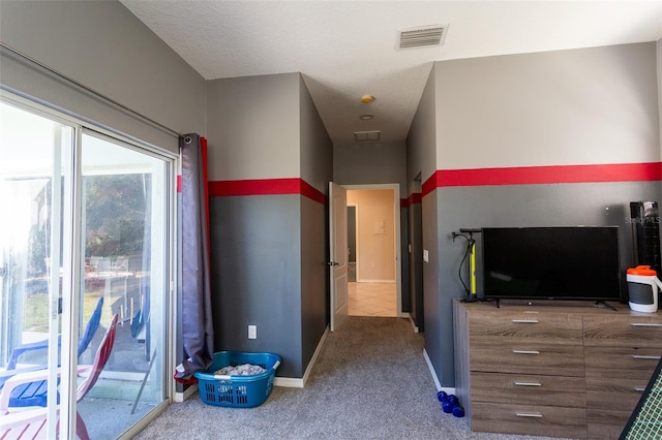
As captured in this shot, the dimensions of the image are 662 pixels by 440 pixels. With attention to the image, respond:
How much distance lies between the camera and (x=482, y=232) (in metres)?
2.12

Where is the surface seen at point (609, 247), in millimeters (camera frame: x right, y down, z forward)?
(1964, 193, 1971)

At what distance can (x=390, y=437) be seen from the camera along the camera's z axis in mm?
1865

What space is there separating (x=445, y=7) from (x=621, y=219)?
2100 mm

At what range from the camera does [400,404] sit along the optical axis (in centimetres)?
222

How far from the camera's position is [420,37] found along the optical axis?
6.96ft

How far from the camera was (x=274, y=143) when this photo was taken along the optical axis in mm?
2566

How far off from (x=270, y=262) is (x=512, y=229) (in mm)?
1982

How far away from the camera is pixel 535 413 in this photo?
1.85 m

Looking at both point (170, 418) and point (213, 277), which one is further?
point (213, 277)

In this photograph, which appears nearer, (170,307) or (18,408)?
(18,408)

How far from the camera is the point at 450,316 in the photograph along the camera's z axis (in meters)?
2.34

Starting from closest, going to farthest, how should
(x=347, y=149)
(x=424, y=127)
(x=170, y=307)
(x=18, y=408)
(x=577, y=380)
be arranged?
(x=18, y=408) < (x=577, y=380) < (x=170, y=307) < (x=424, y=127) < (x=347, y=149)

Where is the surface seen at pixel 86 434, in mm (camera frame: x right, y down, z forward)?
(-1464, 1284, 1674)

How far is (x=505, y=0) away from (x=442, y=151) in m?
1.02

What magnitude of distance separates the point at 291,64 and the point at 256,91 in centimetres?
42

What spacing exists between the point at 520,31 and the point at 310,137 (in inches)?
76.6

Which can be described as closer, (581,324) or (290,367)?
(581,324)

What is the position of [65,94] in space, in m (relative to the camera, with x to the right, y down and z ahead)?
(-1.37, -0.65, 1.45)

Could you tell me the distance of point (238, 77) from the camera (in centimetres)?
265

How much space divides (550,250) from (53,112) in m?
3.18

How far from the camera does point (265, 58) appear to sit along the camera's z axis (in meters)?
2.36

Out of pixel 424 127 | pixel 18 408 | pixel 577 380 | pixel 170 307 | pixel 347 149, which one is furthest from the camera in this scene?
pixel 347 149
